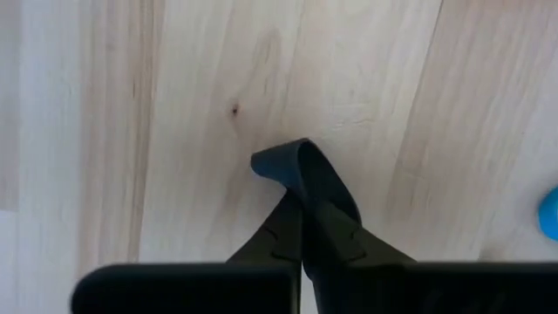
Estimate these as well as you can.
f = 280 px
1. Give me the range from the camera to the spot at [401, 228]. Measure in millimeters.
113
2. the depth at the spot at [307, 164], in millimeters?
101
3. Say the depth of the spot at [492, 61]. Measure in millimeters.
101
4. What distance separates the spot at [502, 27] from the camera, in millimeters?
99
5. Say the depth of the spot at [66, 131]. Measure in millimeters.
102
6. How far is the spot at [521, 208] from me, looking through this camera, in millimeters?
113
